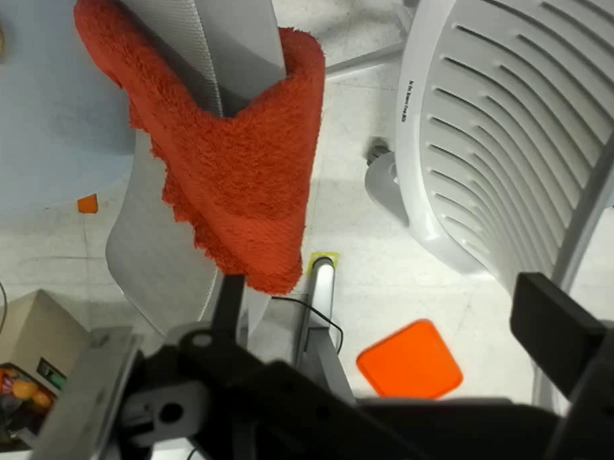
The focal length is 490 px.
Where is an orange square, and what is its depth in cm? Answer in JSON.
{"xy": [407, 364], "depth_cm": 173.4}
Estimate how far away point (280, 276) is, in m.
0.366
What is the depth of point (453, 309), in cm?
166.9
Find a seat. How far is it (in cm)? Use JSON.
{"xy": [552, 84], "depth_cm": 43.0}
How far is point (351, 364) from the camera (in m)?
1.727
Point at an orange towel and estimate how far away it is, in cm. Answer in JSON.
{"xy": [238, 159], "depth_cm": 30.2}
